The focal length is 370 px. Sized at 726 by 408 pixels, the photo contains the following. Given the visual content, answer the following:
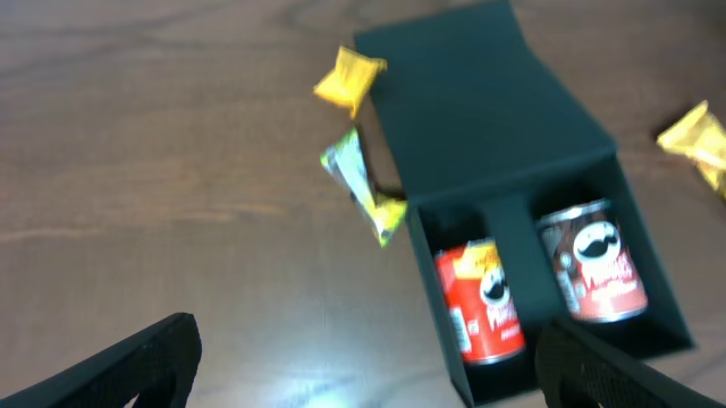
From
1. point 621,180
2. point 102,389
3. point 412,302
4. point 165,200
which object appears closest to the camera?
point 102,389

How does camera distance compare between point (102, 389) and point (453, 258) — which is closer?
point (102, 389)

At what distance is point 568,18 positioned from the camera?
1.466 feet

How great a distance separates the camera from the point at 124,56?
1.532 feet

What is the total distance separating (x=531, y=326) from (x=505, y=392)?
94 mm

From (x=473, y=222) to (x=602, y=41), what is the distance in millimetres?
276

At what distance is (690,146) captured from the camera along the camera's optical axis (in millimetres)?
395

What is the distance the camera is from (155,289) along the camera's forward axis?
1.345 ft

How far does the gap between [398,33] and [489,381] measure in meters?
0.40

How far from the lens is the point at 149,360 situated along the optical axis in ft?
0.25

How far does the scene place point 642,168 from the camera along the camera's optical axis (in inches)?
16.13

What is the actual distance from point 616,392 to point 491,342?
0.27 meters

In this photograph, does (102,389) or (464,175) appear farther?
(464,175)

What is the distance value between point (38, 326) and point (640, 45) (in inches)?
30.28

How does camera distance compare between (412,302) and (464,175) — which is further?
(412,302)

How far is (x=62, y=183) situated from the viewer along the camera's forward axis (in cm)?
43.9

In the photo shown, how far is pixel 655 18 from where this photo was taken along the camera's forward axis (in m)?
0.44

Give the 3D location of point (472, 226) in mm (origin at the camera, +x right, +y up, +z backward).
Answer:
(117, -24, -404)

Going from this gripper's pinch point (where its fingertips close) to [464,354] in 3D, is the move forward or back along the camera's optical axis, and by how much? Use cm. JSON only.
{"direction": "forward", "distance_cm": 23.3}

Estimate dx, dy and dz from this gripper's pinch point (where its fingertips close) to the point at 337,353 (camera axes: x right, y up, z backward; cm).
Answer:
(-2.9, -12.4, -29.4)

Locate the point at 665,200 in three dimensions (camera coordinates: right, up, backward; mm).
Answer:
(330, 5, -402)

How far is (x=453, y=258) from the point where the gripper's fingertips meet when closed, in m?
0.25

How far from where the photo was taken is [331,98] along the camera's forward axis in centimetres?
43.0

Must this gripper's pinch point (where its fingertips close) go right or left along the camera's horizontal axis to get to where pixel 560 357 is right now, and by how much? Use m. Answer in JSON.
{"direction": "right", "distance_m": 0.046}

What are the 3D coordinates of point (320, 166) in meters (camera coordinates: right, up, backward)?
(-0.053, 0.044, -0.427)

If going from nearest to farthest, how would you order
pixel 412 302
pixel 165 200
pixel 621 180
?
1. pixel 621 180
2. pixel 412 302
3. pixel 165 200

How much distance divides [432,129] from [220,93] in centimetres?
26.2
